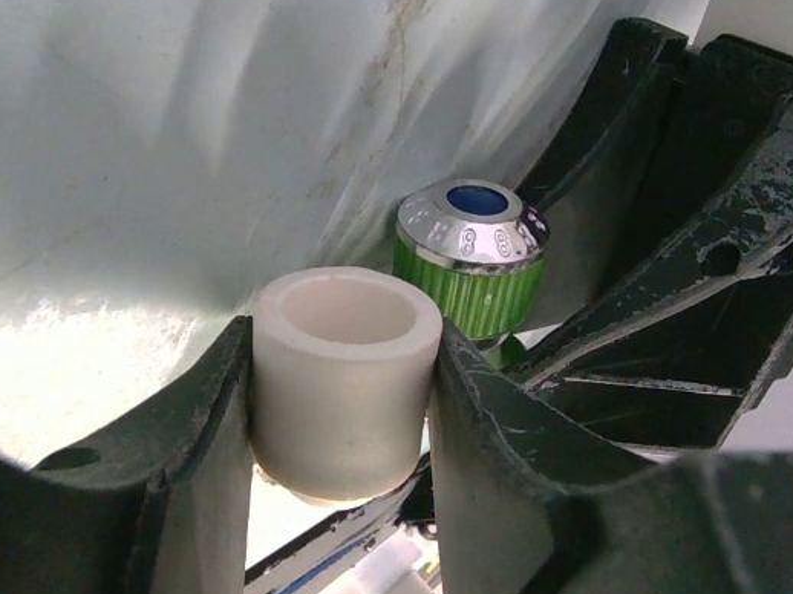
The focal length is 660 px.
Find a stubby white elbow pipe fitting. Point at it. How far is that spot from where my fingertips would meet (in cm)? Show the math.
Where the fingertips would meet: pixel (348, 328), depth ~ 14.9 cm
Stubby white elbow pipe fitting: pixel (343, 320), depth ~ 12.9 cm
Forward = object depth - fingertip depth = 12.9 - 14.9 = -2.0 cm
Right of the fingertips ~ -0.1 cm
Down from the fingertips ~ -0.4 cm
Distance = sqrt(forward**2 + right**2 + down**2) = sqrt((-2.0)**2 + (-0.1)**2 + (-0.4)**2) = 2.0 cm
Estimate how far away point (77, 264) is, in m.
0.11
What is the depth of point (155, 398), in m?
0.10
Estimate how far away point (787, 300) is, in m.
0.16
